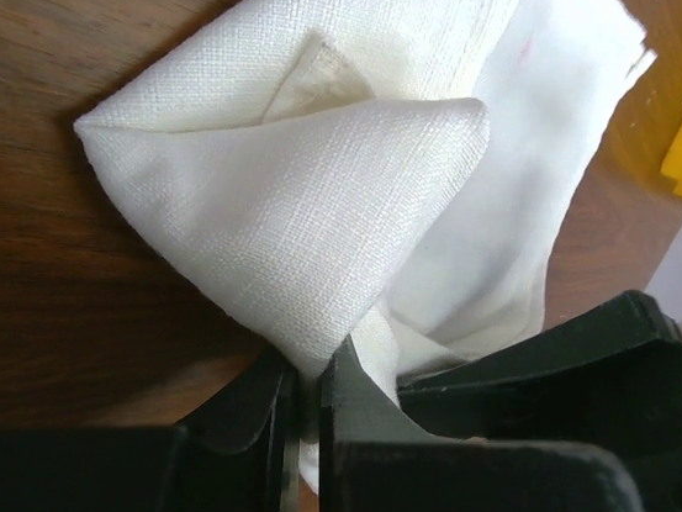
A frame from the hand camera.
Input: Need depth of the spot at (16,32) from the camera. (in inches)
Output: About 3.0 inches.
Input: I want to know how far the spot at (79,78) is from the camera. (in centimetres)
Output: That's 8.6 centimetres.
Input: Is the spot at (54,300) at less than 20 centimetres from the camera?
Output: yes
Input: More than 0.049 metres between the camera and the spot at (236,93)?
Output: yes
